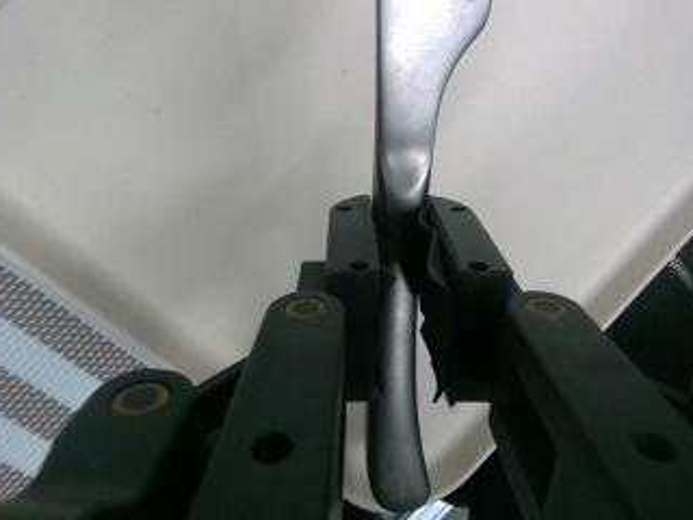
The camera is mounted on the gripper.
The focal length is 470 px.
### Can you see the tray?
yep

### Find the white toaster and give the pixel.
no white toaster visible

